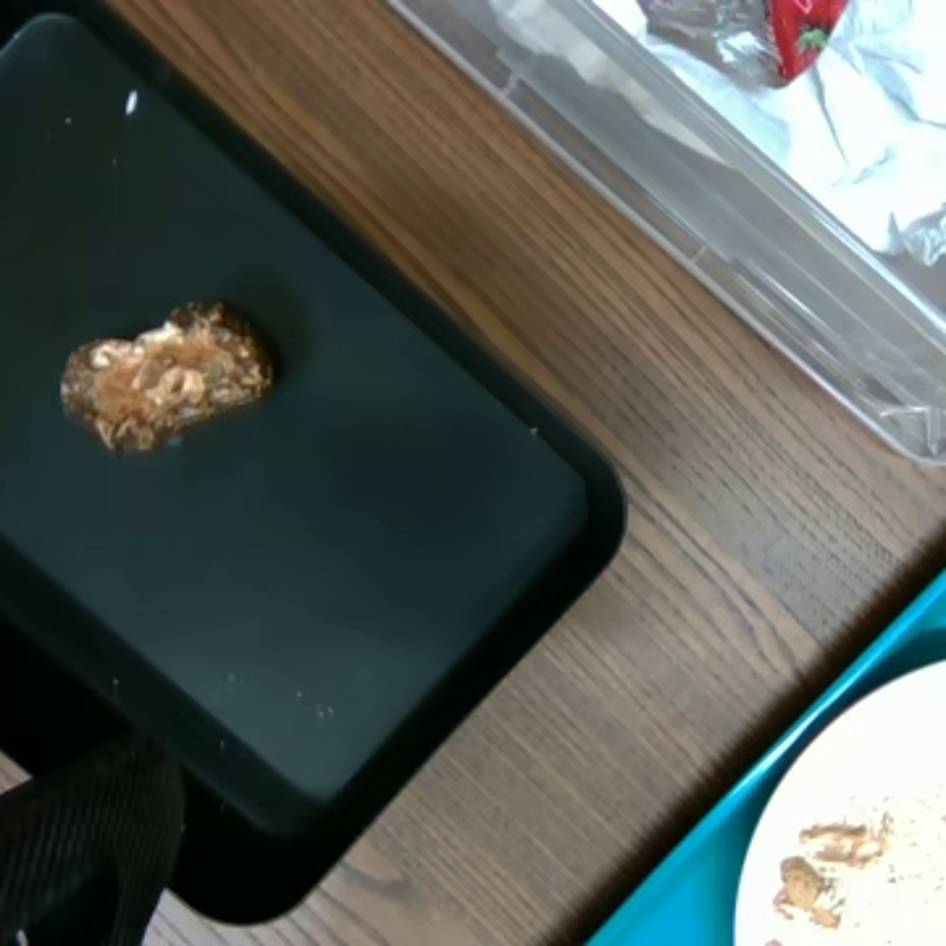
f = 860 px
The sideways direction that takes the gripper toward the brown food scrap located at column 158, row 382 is left.
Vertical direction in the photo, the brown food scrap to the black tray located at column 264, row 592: down.
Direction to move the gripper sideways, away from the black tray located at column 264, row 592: right.
